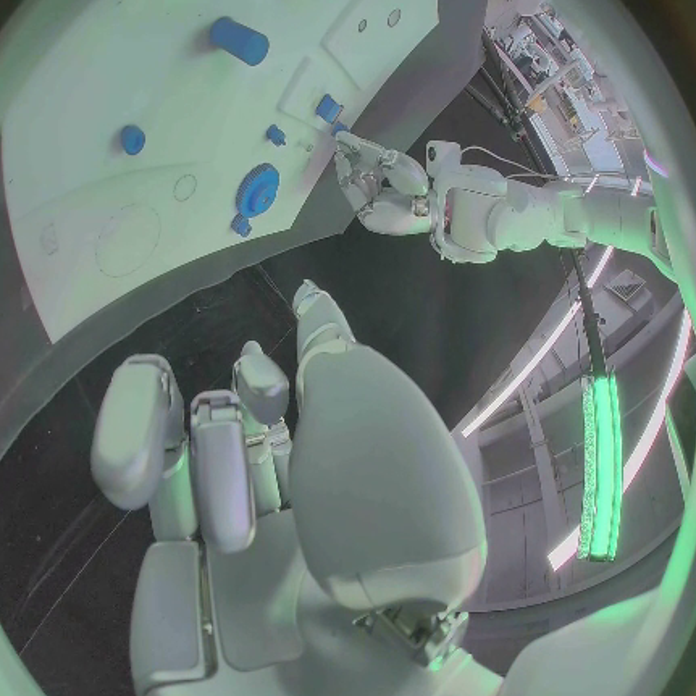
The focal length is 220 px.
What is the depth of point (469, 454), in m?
2.182
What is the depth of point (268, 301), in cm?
89.7
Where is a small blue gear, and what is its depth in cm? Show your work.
Location: (260, 184)
Edge pixels: (246, 215), (271, 164)
Size in the image = √((271 - 246)² + (215 - 164)²) = 57 px
Real size ≈ 5.8 cm
Depth = focal length · real size / size in the image = 220 · 5.8 / 57 = 22.4 cm
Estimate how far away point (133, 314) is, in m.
0.201
